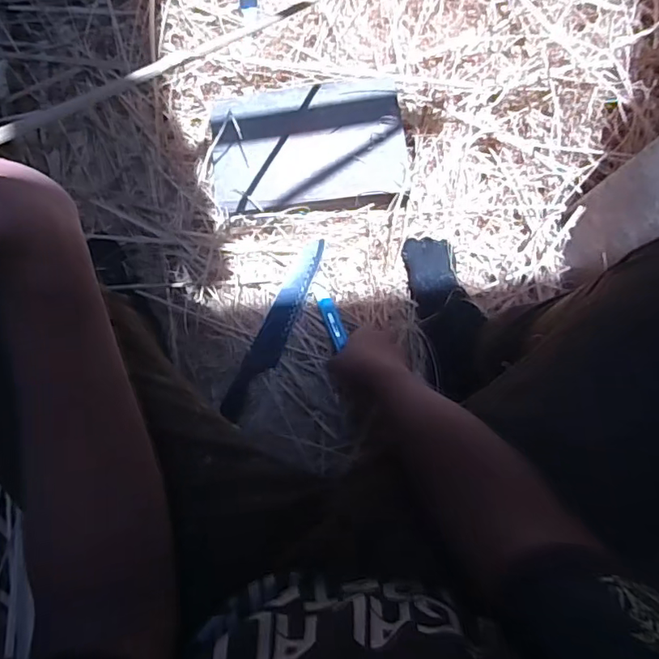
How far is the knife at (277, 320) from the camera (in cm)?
74.9
